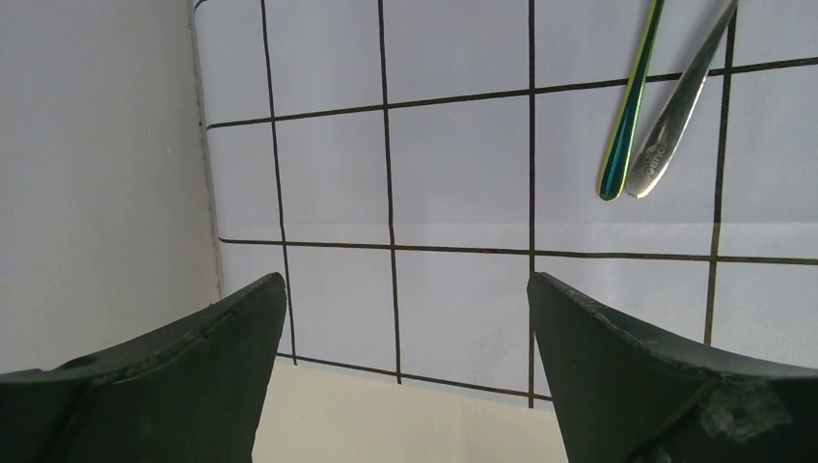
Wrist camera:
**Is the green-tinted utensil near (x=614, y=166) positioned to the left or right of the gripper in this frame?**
Right, that's it.

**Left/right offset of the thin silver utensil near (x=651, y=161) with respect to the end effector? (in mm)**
It comes to 115 mm right.

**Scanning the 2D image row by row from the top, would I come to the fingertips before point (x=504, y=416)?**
Yes.

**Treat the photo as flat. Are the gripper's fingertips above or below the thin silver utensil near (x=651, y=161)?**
The gripper's fingertips appear below the thin silver utensil near (x=651, y=161) in the photo.

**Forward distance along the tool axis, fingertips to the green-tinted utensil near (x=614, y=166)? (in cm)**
7.0 cm in the pointing direction.

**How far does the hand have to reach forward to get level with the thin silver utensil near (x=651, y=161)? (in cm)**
6.7 cm or so.

